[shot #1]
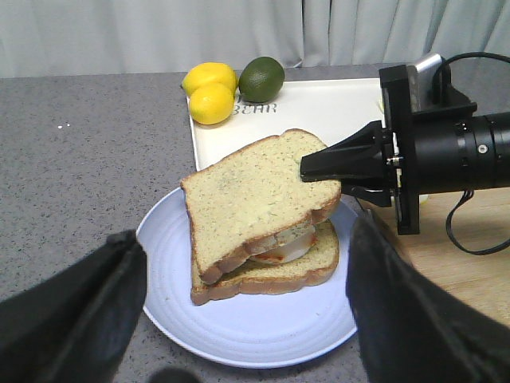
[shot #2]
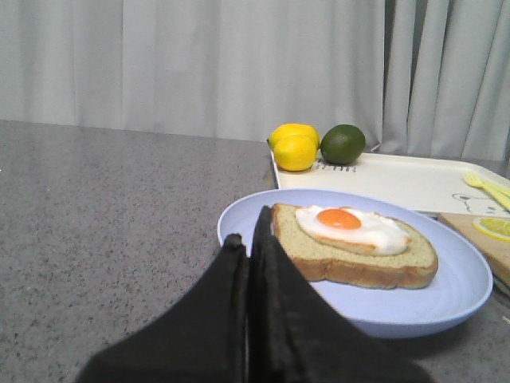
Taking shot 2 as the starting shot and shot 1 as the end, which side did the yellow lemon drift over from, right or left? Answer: right
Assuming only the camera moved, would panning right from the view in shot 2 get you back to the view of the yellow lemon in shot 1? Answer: yes
